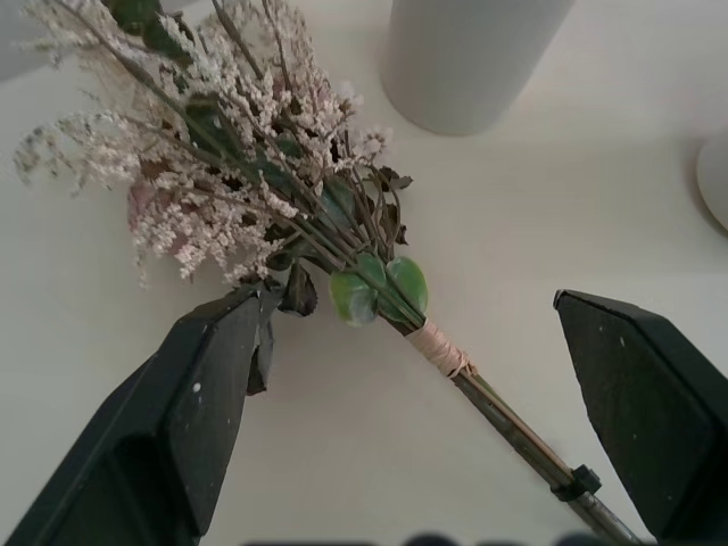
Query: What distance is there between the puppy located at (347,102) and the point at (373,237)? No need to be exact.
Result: I don't see the puppy anywhere in the frame.
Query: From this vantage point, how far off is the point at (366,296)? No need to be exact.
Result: That's 168 mm.
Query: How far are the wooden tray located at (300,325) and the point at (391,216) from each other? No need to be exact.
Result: I don't see the wooden tray anywhere in the frame.
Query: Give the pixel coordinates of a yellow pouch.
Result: No yellow pouch in view, so I can't say.
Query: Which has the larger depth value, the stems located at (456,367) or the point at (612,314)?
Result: The stems located at (456,367) lies farther out.
